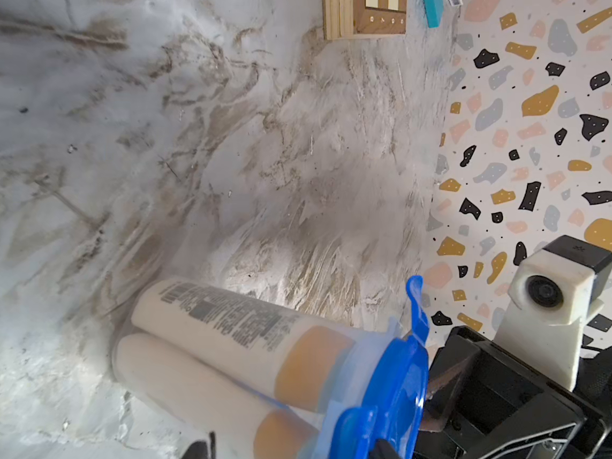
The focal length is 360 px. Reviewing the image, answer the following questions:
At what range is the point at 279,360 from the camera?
0.464 feet

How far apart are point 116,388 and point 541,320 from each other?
249 millimetres

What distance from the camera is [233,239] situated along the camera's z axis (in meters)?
0.257

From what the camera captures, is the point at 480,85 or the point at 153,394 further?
the point at 480,85

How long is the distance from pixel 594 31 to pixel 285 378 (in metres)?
0.790

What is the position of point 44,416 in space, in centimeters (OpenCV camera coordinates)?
(-12.4, 8.3, 16.1)

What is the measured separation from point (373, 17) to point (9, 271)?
0.319 metres

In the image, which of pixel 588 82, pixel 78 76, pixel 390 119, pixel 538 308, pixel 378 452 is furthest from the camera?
pixel 588 82

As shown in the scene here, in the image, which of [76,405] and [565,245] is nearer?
[76,405]

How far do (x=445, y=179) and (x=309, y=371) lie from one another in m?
0.715

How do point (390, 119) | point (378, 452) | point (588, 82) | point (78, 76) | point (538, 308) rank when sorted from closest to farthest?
point (378, 452), point (78, 76), point (538, 308), point (390, 119), point (588, 82)

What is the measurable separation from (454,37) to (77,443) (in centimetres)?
77.9

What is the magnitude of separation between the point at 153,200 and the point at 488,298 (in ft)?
2.417

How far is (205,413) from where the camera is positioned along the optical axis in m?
0.148

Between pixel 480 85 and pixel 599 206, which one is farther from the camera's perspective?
pixel 480 85

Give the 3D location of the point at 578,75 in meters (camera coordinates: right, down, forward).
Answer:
(0.469, -0.246, 0.656)

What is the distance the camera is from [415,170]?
0.612 m

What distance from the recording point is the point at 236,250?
26.3cm

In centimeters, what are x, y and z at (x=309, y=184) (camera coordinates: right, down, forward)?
(0.2, -3.7, 33.5)

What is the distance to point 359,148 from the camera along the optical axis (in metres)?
0.413

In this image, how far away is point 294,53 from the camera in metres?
0.289

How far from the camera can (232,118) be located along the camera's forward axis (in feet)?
0.795

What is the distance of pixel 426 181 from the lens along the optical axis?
0.691m
